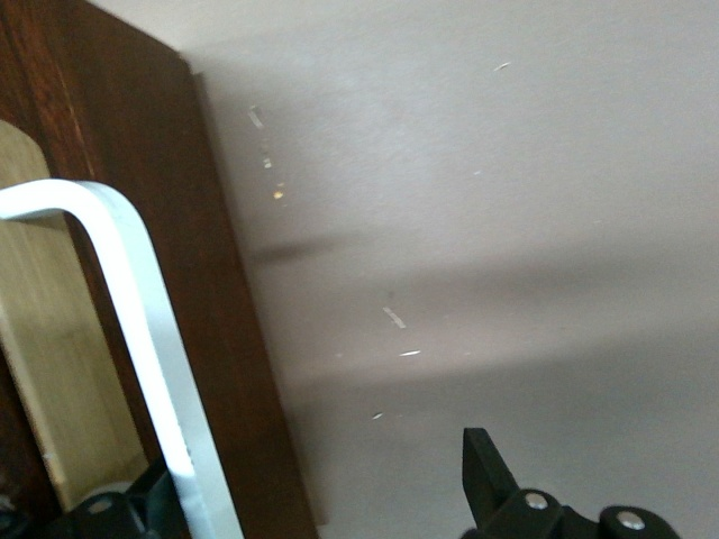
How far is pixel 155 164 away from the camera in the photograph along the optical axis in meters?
0.189

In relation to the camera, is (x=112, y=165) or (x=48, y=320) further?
(x=112, y=165)

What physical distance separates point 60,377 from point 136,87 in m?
0.129

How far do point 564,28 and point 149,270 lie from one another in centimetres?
22.4

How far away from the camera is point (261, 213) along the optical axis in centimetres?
26.2

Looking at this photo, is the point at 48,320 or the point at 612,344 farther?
the point at 612,344

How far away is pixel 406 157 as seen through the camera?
24.2 centimetres

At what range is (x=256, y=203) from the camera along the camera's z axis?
0.857 feet

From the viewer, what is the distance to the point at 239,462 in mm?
206

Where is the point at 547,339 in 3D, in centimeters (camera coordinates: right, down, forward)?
(10.6, 3.8, 24.9)

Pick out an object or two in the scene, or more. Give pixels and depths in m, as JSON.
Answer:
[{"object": "handle", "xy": [124, 303], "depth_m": 0.116}]

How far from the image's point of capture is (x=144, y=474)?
0.392 ft

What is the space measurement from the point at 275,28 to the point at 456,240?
15.5 centimetres

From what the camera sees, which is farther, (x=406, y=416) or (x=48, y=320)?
(x=406, y=416)

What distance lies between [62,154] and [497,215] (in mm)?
199

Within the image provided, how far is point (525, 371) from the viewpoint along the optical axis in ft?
0.837

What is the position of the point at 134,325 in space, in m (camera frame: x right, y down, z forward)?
(-0.061, 0.014, 0.116)

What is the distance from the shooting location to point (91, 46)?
163 mm
